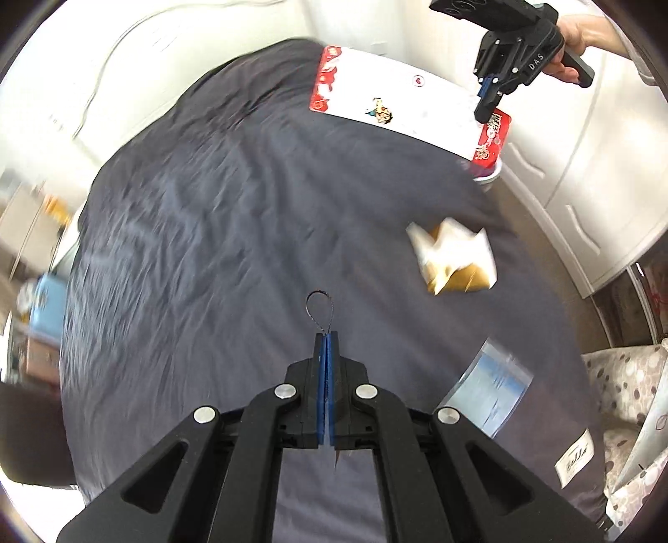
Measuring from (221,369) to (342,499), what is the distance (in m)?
0.29

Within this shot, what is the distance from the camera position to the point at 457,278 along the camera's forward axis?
33.9 centimetres

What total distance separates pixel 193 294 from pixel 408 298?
402 mm

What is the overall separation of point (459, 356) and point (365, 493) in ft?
0.77

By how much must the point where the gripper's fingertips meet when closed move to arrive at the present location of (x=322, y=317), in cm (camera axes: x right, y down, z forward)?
(-1.7, 2.2, 25.4)

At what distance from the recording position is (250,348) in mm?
395

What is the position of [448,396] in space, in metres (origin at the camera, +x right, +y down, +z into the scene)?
(0.153, 0.155, 0.293)

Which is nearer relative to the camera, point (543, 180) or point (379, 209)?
point (379, 209)

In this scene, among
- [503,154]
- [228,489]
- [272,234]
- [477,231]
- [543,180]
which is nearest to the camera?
[228,489]

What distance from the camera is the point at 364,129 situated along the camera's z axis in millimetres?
547

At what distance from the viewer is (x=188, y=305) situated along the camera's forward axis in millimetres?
454

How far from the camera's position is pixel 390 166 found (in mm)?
466

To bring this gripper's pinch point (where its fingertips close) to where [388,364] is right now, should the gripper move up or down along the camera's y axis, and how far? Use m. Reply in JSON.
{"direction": "down", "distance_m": 0.081}

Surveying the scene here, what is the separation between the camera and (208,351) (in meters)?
0.41

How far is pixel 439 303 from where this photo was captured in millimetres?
346

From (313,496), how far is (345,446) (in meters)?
0.34

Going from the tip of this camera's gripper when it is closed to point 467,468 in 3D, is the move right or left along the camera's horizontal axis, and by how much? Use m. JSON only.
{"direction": "right", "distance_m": 0.033}

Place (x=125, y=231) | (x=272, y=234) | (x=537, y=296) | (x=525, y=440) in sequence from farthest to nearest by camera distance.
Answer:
(x=125, y=231)
(x=272, y=234)
(x=537, y=296)
(x=525, y=440)

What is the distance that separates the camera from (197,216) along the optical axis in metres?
0.56

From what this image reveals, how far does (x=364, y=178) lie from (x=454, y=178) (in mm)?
179

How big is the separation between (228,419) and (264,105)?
0.98 meters

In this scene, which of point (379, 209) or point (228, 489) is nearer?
point (228, 489)

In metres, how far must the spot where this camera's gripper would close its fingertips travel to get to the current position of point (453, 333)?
0.26

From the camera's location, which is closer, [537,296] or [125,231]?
[537,296]

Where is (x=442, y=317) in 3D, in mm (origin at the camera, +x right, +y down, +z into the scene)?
(153, 53, 338)

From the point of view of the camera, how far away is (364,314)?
1.209 feet

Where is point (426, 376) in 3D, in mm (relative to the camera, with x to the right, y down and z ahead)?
(125, 129, 313)
